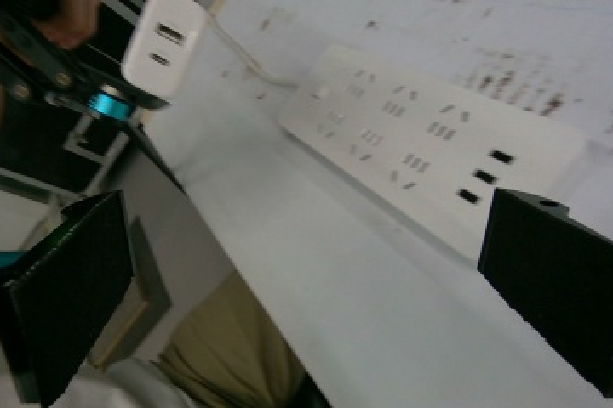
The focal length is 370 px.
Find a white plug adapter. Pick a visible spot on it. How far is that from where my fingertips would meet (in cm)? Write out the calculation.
Where the fingertips would meet: at (297, 232), depth ~ 11.2 cm
White plug adapter: at (172, 21), depth ~ 16.9 cm
Forward = object depth - fingertip depth = 16.9 - 11.2 = 5.7 cm
Right of the fingertips ~ -5.2 cm
Down from the fingertips ~ -9.3 cm
Total distance = sqrt(forward**2 + right**2 + down**2) = sqrt(5.7**2 + (-5.2)**2 + (-9.3)**2) = 12.1 cm
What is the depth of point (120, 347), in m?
1.555
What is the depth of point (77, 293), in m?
0.072
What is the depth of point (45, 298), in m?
0.063
